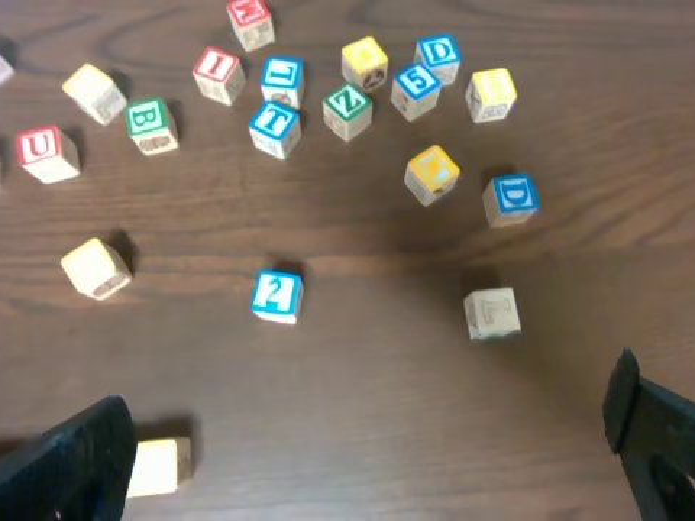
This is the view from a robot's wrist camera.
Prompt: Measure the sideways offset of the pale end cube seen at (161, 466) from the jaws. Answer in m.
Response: left 0.126 meters

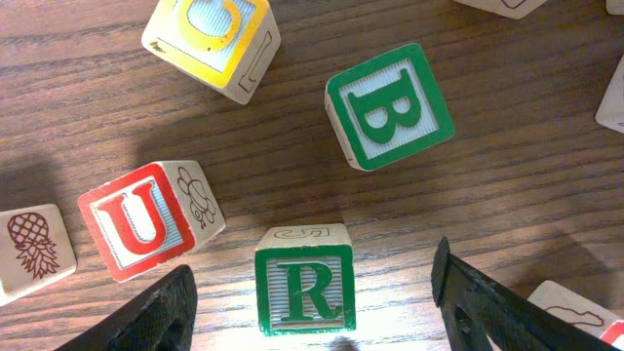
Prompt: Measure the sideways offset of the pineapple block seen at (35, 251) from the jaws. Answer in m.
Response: left 0.099 meters

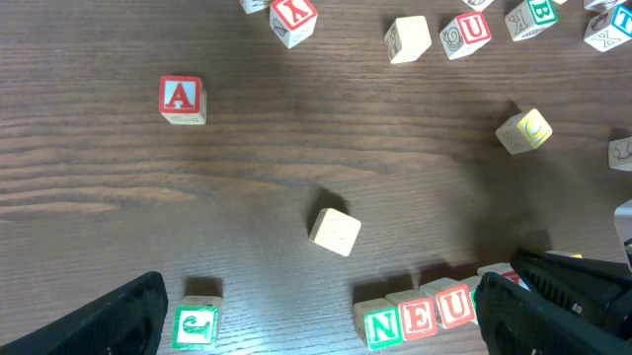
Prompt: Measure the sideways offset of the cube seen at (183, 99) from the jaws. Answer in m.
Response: left 0.103 meters

